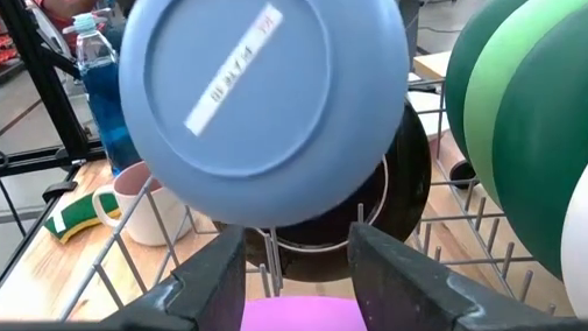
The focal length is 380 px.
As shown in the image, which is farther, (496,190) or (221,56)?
(496,190)

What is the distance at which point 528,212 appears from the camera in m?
0.292

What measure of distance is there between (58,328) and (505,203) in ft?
1.100

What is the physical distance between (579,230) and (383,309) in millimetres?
213

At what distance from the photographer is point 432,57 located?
1.061 meters

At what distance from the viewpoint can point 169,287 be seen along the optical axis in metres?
0.067

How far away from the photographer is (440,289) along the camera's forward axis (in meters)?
0.069

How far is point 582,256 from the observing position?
238 millimetres

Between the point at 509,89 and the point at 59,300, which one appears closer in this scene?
the point at 509,89

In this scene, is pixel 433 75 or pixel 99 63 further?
pixel 433 75

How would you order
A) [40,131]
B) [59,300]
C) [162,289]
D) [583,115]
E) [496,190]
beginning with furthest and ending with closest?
[40,131], [59,300], [496,190], [583,115], [162,289]

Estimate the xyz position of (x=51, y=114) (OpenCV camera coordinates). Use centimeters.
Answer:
(-47.4, -10.0, 71.2)

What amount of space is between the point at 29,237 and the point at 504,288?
648 mm

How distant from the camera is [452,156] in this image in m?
0.566

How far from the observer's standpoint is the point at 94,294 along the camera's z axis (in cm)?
43.6

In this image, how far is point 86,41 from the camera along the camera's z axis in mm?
591

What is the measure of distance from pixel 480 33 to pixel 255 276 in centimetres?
34.4

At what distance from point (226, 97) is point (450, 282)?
165mm

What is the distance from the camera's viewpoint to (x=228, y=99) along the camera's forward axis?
0.211 m

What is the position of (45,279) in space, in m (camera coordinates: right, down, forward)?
(-0.328, 0.150, 0.471)

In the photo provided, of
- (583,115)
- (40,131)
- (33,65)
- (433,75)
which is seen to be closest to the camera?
(583,115)

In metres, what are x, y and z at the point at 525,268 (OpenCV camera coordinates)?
(0.240, 0.108, 0.408)

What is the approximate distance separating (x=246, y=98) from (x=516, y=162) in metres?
0.210
